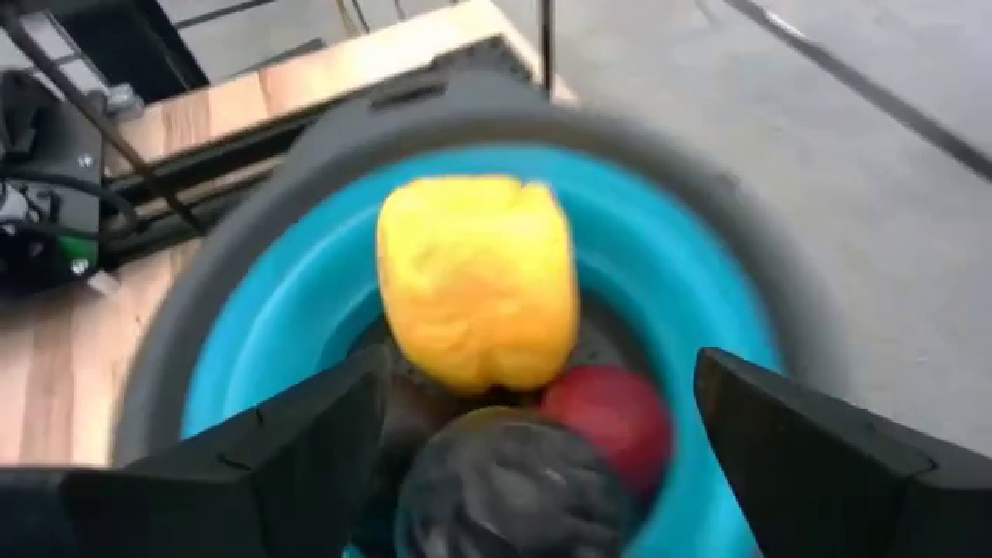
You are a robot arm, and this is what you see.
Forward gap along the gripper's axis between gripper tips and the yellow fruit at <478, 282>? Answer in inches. 1.8 in
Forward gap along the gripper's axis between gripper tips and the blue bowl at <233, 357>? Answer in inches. 2.1 in
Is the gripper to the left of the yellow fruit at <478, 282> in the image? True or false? false
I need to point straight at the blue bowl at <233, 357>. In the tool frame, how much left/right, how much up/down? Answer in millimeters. 99 mm to the left, then 28 mm down
